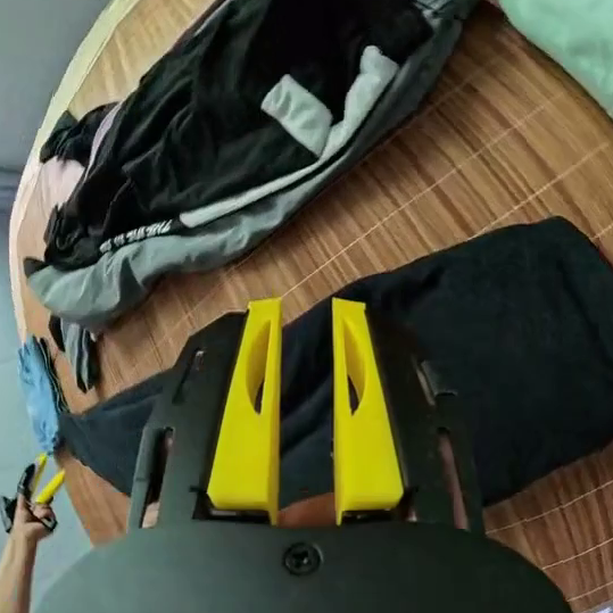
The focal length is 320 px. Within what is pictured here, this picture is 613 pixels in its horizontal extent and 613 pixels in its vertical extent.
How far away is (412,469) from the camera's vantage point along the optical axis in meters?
0.063

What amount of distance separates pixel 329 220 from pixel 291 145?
0.266 feet

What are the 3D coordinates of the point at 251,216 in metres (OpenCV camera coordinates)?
(-0.056, -0.093, 0.318)

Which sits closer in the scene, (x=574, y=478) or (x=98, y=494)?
(x=574, y=478)

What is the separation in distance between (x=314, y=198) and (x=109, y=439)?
579 mm

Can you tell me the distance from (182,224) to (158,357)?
8.11 inches

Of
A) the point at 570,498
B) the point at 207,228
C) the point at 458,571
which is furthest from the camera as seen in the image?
the point at 207,228

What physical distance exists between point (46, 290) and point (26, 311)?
1.993 feet

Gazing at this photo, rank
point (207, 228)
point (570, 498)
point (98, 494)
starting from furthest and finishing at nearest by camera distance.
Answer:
point (98, 494) > point (207, 228) > point (570, 498)

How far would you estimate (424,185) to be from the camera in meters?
0.253

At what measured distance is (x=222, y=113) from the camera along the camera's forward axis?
0.307 meters

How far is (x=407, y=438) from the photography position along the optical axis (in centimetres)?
6.9

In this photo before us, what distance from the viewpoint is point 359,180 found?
0.920ft

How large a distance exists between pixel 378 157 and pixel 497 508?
0.342m

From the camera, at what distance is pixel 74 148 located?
1.755 ft

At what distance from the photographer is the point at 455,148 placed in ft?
0.774

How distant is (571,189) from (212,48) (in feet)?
1.297

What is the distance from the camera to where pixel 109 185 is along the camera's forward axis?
1.279 ft

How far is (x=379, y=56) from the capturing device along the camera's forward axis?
21.1cm

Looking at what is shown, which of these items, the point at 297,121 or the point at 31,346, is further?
the point at 31,346

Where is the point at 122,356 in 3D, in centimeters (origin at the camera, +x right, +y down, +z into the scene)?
(-32.4, 8.5, 49.9)

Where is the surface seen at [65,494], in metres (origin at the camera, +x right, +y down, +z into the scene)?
(-0.832, 0.631, 0.779)

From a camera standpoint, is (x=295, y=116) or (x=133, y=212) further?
(x=133, y=212)
